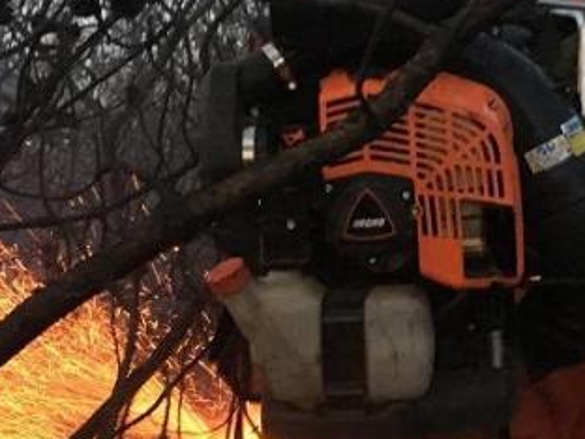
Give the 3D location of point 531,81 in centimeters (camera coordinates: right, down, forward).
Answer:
(44, -25, 198)

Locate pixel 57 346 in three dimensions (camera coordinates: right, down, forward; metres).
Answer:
(-1.06, 0.57, 5.15)

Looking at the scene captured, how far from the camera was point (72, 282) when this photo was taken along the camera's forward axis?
155 centimetres

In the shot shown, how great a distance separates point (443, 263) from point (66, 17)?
1.07 m

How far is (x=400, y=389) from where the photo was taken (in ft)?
6.28

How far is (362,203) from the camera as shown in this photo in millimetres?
1885

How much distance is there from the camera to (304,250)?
198cm

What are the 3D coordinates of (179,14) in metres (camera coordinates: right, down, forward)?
(-0.26, -0.47, 2.57)

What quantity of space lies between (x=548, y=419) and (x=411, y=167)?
46.7 inches

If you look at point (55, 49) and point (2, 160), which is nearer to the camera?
point (2, 160)

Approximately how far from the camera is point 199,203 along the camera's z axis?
1.49m

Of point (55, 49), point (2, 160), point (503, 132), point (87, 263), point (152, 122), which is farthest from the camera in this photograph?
point (152, 122)

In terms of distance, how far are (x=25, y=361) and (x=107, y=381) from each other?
37 centimetres

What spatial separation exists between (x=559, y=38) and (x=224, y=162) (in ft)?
3.94

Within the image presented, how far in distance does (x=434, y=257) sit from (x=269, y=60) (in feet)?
1.49

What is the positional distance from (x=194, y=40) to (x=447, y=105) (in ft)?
8.86

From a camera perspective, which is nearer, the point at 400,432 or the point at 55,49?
the point at 400,432

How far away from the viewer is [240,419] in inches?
92.0

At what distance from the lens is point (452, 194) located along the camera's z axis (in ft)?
6.19

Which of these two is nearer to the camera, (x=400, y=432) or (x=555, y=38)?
(x=400, y=432)

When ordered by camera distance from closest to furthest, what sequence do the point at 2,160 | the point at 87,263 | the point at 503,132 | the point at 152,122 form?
1. the point at 87,263
2. the point at 503,132
3. the point at 2,160
4. the point at 152,122

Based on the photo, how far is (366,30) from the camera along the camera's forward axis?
182 cm

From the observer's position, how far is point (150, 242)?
154cm
